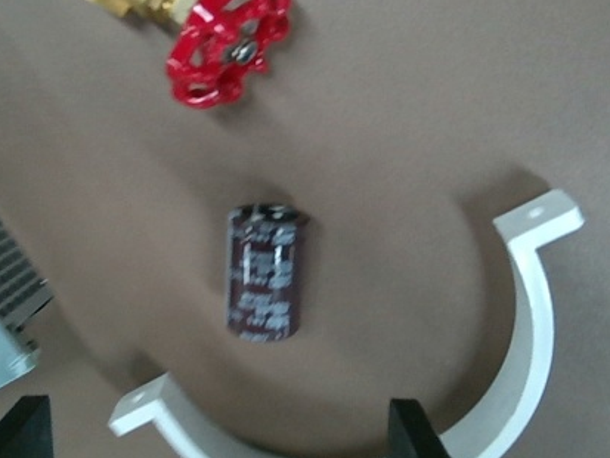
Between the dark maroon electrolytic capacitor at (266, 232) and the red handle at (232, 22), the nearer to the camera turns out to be the red handle.
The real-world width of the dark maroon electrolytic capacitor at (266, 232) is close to 2.7 centimetres.
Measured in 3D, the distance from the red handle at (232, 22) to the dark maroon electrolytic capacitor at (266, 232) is 7.5 centimetres.
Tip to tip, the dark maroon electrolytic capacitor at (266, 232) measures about 5.1 centimetres.
